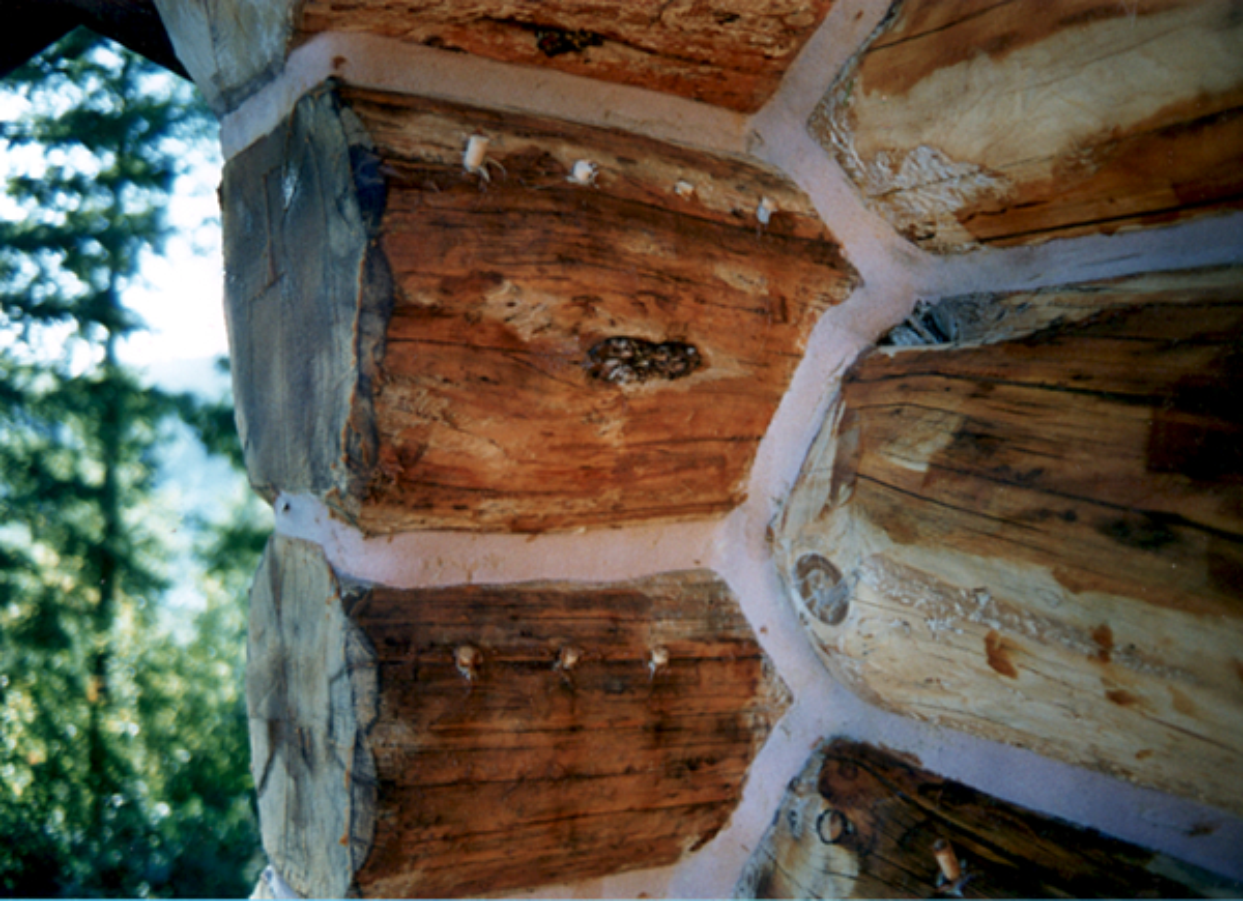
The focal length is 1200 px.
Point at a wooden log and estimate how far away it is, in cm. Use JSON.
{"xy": [510, 313], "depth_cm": 74.1}
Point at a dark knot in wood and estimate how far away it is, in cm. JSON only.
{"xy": [641, 361], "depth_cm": 78.7}
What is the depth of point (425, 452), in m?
0.74
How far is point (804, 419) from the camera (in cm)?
87.0
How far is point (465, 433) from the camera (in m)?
0.75
